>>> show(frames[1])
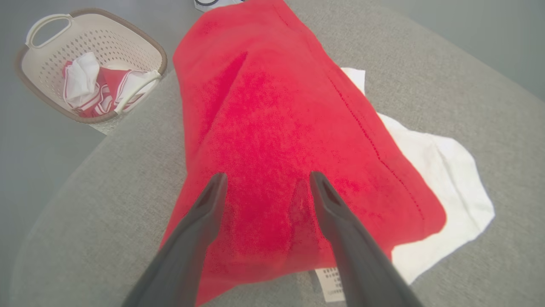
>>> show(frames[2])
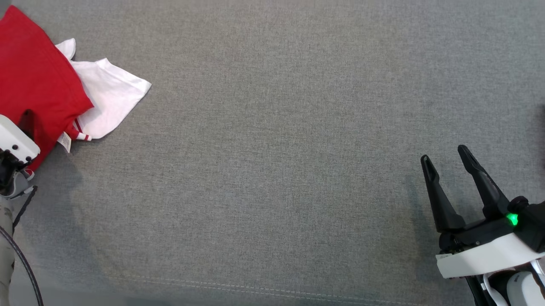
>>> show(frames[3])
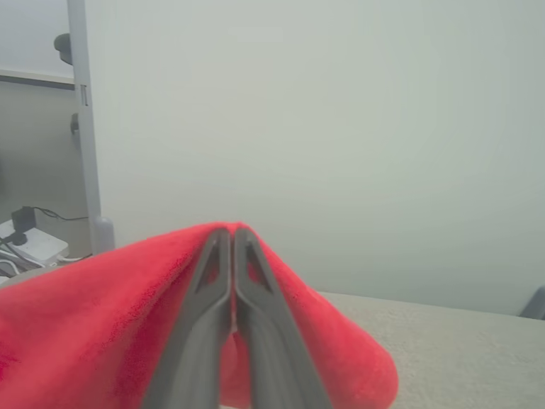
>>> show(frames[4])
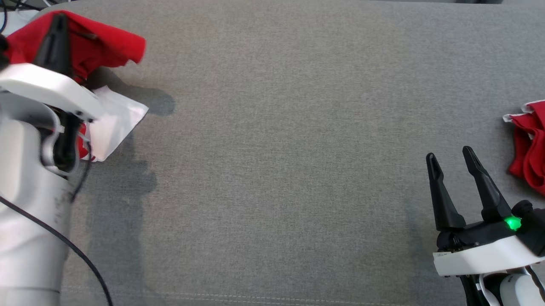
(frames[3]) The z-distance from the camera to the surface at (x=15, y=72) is 2448 mm.
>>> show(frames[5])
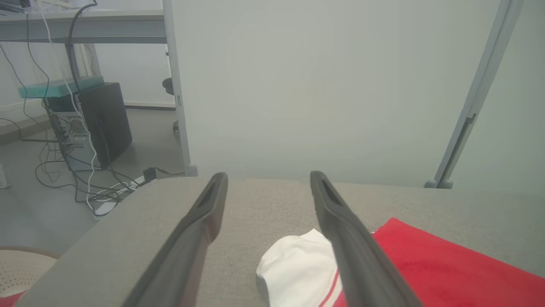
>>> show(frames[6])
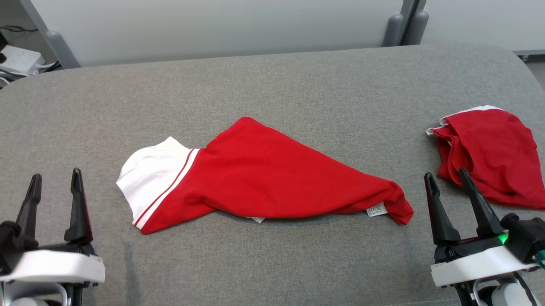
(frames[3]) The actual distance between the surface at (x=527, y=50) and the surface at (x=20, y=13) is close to 2965 mm.
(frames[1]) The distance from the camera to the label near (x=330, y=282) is 122 mm.
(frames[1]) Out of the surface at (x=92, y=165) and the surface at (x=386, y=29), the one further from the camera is the surface at (x=386, y=29).
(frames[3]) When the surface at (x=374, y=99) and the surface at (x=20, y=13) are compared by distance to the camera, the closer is the surface at (x=374, y=99).
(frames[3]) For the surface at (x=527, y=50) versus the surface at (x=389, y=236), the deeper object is the surface at (x=389, y=236).
